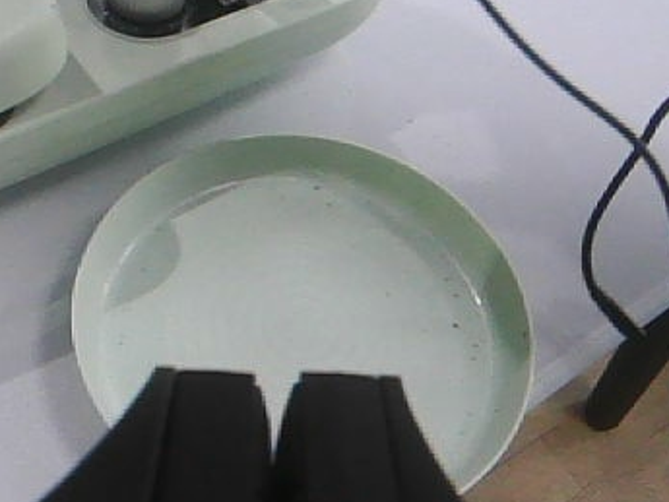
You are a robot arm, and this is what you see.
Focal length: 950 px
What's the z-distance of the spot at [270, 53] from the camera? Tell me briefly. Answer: 43.3 cm, roughly.
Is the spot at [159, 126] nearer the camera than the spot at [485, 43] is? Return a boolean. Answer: true
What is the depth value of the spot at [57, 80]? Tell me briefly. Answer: 37.8 cm from the camera.
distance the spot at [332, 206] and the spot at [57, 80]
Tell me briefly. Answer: roughly 13.5 cm
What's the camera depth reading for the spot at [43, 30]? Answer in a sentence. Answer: It's 33.8 cm away.
